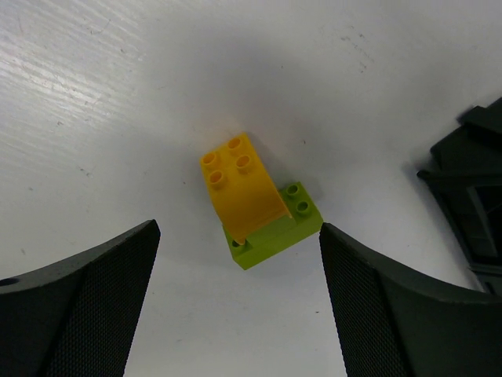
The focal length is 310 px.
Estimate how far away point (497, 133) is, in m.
0.186
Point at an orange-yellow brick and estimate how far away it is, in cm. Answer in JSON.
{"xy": [246, 199], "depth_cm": 15.4}
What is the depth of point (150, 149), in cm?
18.8
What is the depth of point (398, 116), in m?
0.207
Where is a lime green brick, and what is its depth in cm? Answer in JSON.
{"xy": [265, 243], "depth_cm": 19.4}
